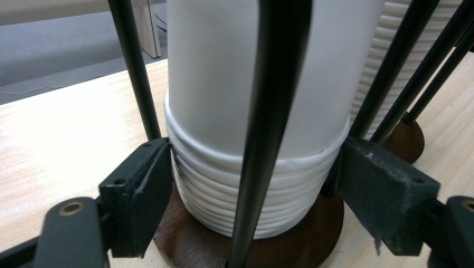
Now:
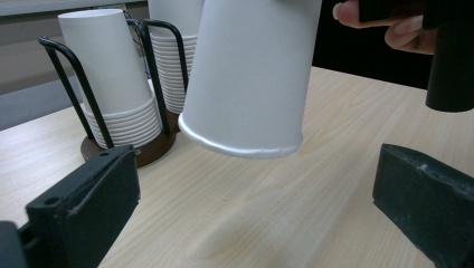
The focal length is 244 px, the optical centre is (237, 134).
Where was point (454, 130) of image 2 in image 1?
out of view
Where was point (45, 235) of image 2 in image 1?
on the gripper
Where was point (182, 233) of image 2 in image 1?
out of view
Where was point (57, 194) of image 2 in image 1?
on the gripper
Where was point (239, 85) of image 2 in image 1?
out of view
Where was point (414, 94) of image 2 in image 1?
out of view
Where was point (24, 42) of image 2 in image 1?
out of view
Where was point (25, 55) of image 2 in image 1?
out of view
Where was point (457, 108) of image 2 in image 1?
out of view
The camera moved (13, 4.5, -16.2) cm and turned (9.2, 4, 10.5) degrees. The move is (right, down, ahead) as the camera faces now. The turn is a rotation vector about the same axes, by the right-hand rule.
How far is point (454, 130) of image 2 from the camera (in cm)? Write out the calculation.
In image 1: out of view, so can't triangulate
Estimated depth ≈ 30.0 cm
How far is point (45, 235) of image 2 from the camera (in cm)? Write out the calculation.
In image 1: it moves with the camera, so can't triangulate
Estimated depth ≈ 5.2 cm
